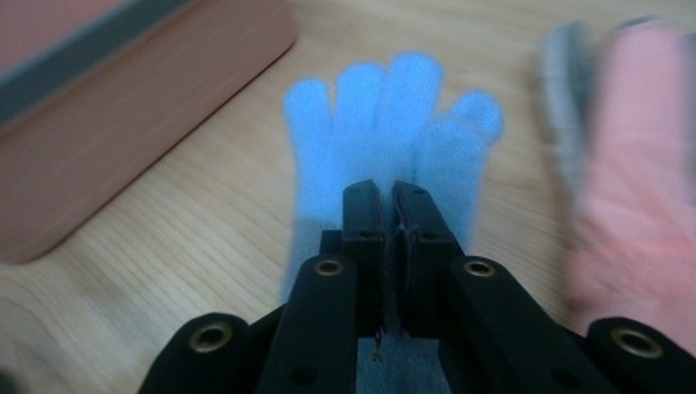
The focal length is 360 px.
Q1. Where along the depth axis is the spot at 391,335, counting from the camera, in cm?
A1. approximately 8 cm

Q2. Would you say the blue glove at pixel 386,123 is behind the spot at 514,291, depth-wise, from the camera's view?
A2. yes

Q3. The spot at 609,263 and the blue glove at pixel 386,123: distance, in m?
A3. approximately 0.10 m

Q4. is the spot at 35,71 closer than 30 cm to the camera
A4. yes

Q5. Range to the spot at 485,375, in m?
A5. approximately 0.05 m

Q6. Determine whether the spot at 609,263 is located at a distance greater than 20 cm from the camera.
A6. no

